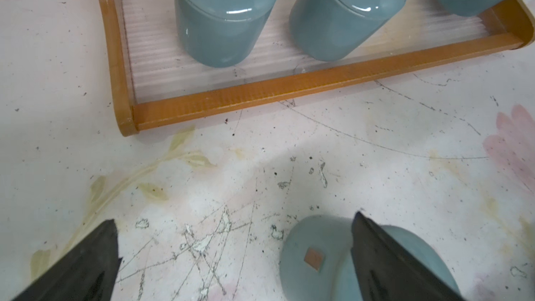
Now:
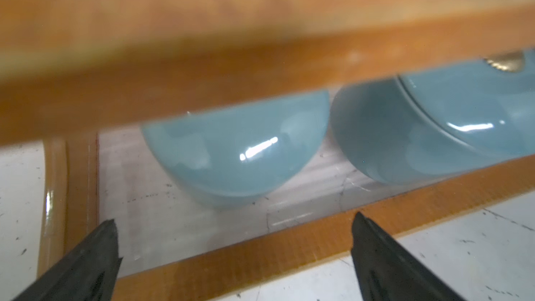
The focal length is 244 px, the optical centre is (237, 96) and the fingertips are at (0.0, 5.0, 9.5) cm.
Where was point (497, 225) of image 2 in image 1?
[390, 95]
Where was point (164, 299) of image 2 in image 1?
[183, 109]
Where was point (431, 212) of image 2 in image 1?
[345, 77]
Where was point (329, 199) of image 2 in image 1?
[286, 71]
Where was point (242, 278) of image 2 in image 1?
[229, 102]
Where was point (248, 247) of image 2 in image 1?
[232, 89]
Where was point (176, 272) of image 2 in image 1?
[189, 98]
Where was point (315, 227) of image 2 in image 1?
[274, 82]
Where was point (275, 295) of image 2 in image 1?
[248, 123]
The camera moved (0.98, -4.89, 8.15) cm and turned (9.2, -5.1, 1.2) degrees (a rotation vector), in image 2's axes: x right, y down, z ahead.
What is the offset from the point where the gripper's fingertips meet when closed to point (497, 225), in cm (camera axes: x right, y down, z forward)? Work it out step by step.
In image 1: (390, 95)
Lens distortion: small, but non-square pixels can throw off triangulation
Depth by eye ≈ 17.5 cm
Right of the camera ≈ 18.8 cm
Down from the camera ≈ 8.7 cm
Offset = (right, down, depth) - fingertips = (18.8, 8.7, 17.5) - (0.0, 5.0, 9.5) = (18.8, 3.7, 8.0) cm
Between the fingers? no
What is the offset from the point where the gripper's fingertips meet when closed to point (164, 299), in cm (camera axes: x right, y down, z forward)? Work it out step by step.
In image 1: (183, 109)
Lens distortion: small, but non-square pixels can throw off triangulation
Depth by eye ≈ 11.8 cm
Right of the camera ≈ -3.5 cm
Down from the camera ≈ 9.2 cm
Offset = (right, down, depth) - fingertips = (-3.5, 9.2, 11.8) - (0.0, 5.0, 9.5) = (-3.5, 4.2, 2.3) cm
Between the fingers? no
